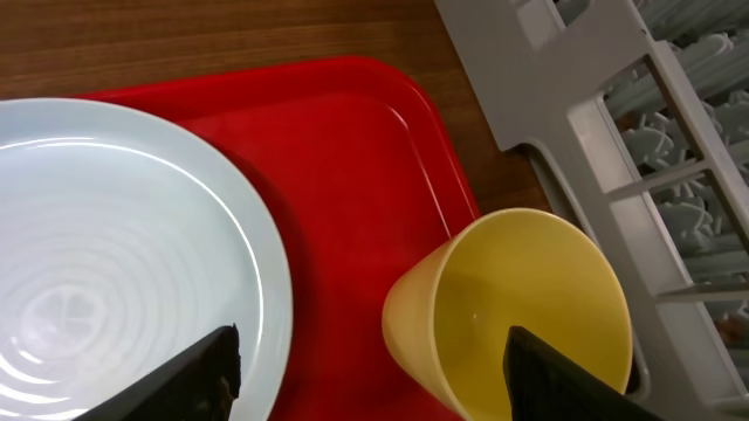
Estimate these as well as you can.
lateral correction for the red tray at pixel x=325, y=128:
left
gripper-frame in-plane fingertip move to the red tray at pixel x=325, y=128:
left 2.7 cm, then up 2.1 cm
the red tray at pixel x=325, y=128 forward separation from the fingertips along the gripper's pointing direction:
13.9 cm
